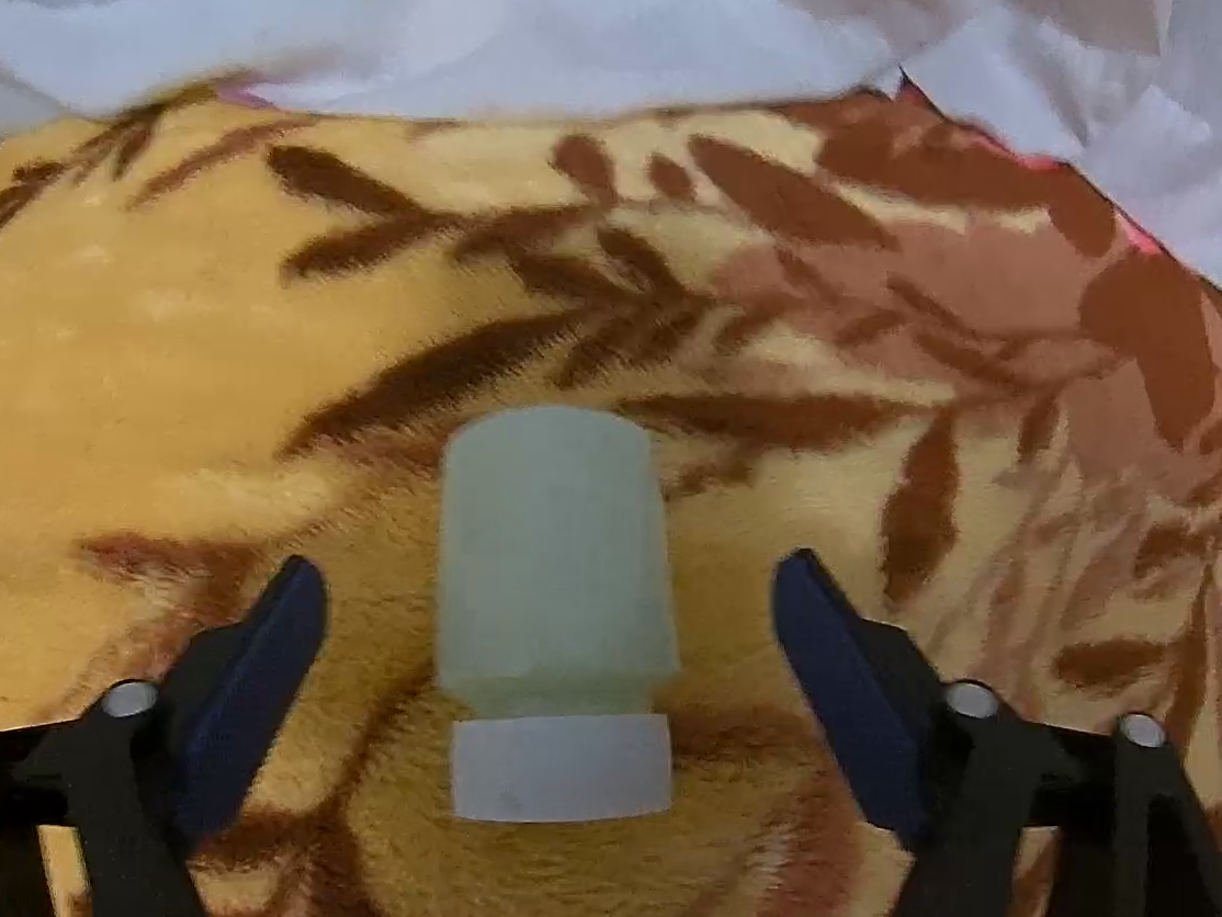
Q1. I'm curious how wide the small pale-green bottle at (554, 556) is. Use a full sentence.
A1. Measured across, the small pale-green bottle at (554, 556) comes to 39 millimetres.

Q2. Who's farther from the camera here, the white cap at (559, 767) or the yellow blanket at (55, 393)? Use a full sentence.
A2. In this photo, of the white cap at (559, 767) and the yellow blanket at (55, 393), the more distant one is the yellow blanket.

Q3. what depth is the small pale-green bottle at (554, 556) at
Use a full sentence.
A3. In this image, the depth of the small pale-green bottle at (554, 556) is roughly 103 millimetres.

